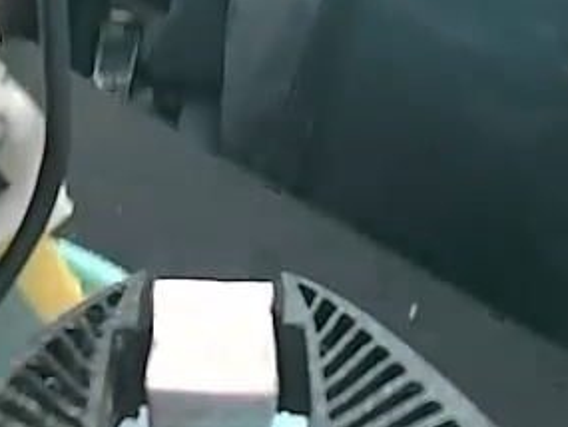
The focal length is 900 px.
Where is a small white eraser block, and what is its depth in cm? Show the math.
Position in the image: (212, 358)
Edges: (150, 417), (272, 417)
Apparent size = 272 - 150 = 122 px
True size ≈ 1.6 cm
Distance from the camera = focal length * true size / apparent size = 900 * 1.6 / 122 = 11.8 cm
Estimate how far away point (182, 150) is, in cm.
61.6
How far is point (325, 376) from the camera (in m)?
0.109
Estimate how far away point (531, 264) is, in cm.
73.1
